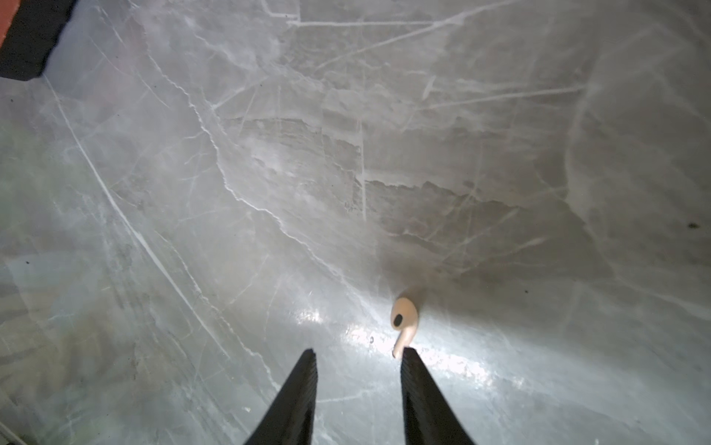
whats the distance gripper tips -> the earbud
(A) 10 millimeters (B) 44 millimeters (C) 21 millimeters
(B)
